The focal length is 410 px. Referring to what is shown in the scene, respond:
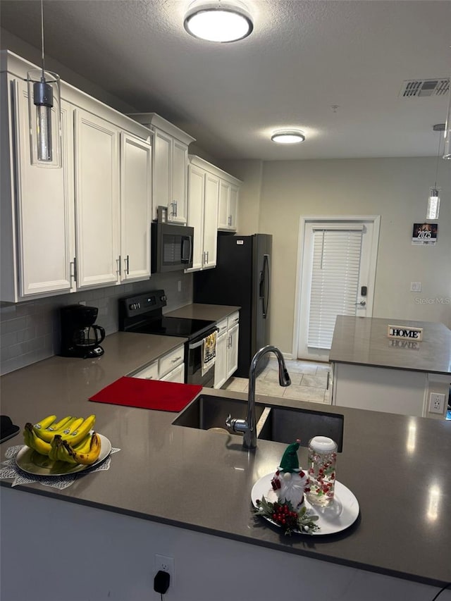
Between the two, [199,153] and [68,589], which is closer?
[68,589]

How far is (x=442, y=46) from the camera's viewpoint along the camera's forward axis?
217cm

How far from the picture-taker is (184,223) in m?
3.71

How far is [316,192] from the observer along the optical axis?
17.4 feet

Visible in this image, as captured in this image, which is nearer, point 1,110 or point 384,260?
point 1,110

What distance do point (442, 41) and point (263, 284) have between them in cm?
318

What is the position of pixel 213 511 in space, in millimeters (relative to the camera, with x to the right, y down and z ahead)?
(-33, 601, 1160)

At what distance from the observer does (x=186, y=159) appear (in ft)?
11.9

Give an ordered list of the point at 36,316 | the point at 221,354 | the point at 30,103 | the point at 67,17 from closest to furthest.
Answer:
1. the point at 30,103
2. the point at 67,17
3. the point at 36,316
4. the point at 221,354

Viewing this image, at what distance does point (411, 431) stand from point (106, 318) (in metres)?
2.22

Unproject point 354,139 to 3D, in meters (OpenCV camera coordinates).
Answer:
(1.31, -1.64, 4.14)

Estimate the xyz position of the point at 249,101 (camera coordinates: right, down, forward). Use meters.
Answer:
(0.18, -1.51, 3.08)

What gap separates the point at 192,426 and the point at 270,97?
7.83ft

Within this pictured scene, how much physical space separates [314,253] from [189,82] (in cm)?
320

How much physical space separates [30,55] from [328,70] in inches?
68.3

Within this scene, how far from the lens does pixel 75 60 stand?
8.04 feet

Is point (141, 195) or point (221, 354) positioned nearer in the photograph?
point (141, 195)

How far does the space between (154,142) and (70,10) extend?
1.13 meters

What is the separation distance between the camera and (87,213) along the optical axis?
2.29 meters

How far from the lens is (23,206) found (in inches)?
71.1

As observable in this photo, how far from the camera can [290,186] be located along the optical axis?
5.39m

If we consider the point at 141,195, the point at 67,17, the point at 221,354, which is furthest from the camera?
the point at 221,354

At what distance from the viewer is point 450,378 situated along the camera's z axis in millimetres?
2445
